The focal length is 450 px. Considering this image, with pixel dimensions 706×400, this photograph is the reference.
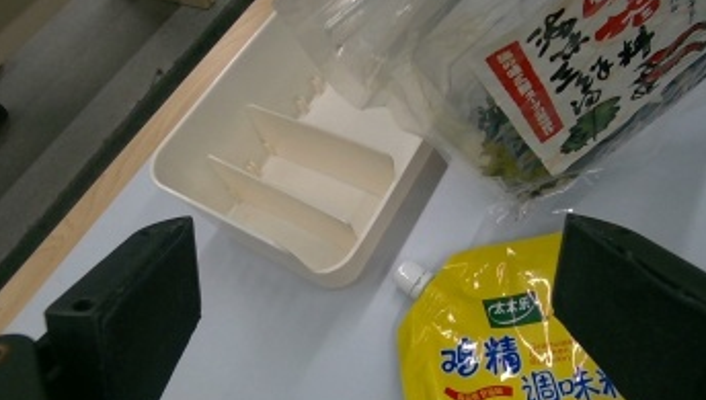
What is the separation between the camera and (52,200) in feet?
4.15

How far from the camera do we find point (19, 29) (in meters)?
1.13

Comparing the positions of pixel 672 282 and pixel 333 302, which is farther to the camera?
pixel 333 302

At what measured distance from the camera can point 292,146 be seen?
0.35 metres

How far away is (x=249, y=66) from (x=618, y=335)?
0.31 m

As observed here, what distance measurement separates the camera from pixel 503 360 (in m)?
0.26

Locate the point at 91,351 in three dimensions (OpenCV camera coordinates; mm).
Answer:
(-37, 21, 59)

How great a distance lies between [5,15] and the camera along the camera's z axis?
3.585 ft

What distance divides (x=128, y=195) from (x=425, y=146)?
0.887 ft

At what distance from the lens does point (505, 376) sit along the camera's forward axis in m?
0.26

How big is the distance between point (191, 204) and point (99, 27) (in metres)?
1.80

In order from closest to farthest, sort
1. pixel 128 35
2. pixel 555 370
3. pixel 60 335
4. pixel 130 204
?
pixel 60 335 < pixel 555 370 < pixel 130 204 < pixel 128 35

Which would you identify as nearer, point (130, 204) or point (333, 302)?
point (333, 302)

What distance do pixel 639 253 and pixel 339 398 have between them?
23.6cm

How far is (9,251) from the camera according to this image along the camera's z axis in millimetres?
1196

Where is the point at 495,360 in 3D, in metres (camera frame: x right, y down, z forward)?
(0.083, 0.093, 0.260)

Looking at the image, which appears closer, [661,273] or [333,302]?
[661,273]

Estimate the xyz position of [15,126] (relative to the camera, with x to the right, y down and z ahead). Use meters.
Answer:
(-1.167, -0.256, 1.474)

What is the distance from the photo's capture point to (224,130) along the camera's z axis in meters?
0.33

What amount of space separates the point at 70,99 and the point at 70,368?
1.75m

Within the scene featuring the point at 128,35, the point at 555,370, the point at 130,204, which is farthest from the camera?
the point at 128,35

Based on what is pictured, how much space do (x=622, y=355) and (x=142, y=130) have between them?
48.3 cm

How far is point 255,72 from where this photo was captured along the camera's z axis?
0.34 meters
